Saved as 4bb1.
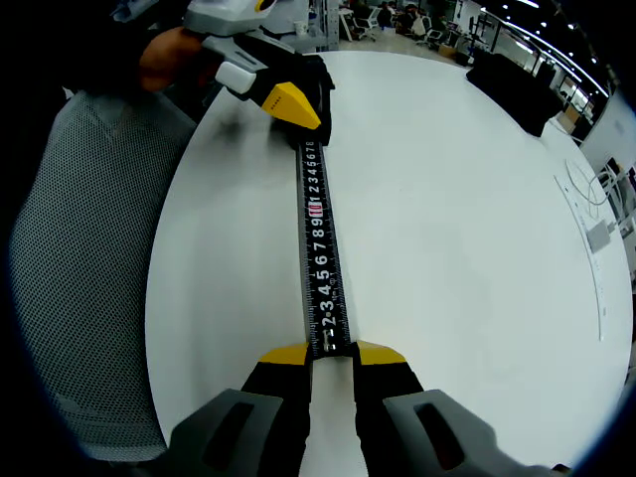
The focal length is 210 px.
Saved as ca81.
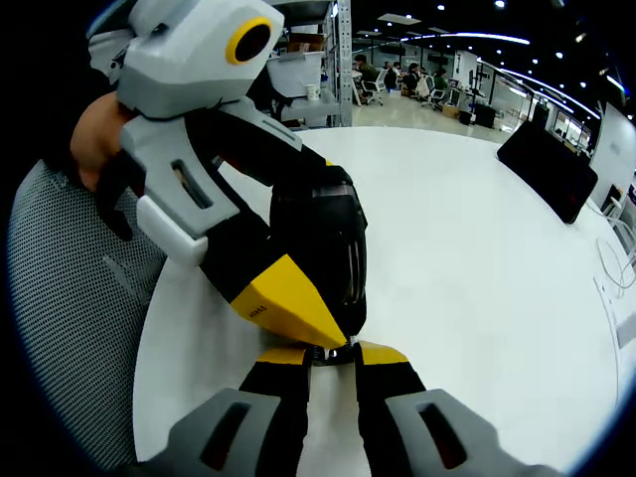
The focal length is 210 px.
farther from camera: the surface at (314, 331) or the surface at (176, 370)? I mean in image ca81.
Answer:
The surface at (176, 370)
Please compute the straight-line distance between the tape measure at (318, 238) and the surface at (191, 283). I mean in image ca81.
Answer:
142 mm
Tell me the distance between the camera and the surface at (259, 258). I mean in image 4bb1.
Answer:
151 mm
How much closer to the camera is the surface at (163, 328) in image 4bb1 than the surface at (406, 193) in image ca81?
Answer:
95 mm
